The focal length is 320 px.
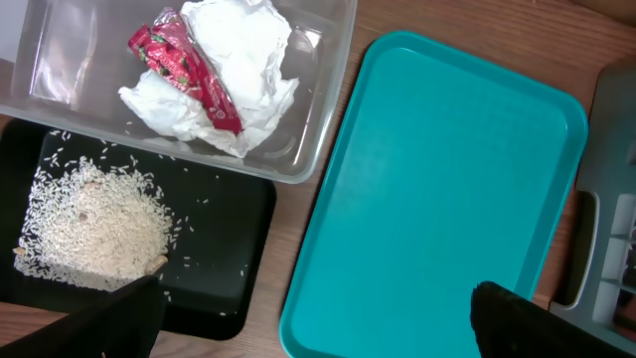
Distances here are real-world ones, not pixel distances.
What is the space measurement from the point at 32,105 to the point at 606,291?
0.67 m

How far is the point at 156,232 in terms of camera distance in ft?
1.19

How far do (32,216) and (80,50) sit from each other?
18.7cm

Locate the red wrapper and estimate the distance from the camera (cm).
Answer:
(184,69), 33.1 cm

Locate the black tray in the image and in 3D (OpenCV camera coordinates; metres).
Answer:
(224, 248), at (-0.110, 0.079, 0.374)

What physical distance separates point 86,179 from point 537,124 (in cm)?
54.3

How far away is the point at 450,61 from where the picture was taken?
391mm

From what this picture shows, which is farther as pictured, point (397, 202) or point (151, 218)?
point (397, 202)

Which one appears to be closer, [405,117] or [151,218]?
[151,218]

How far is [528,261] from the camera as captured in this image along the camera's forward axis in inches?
16.42

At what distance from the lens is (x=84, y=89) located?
0.34 meters

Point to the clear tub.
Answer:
[60,60]

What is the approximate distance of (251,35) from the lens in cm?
33.9

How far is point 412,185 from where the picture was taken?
39.8 centimetres

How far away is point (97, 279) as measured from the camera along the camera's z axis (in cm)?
35.8

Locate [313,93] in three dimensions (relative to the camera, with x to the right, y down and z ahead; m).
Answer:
(-0.007, -0.099, 0.373)

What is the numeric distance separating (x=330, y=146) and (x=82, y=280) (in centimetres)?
31.6

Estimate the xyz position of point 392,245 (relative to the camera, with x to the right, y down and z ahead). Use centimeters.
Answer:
(9.0, 8.0, 39.9)

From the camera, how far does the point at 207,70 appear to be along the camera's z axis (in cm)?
32.4

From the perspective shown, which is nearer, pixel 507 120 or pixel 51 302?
pixel 51 302
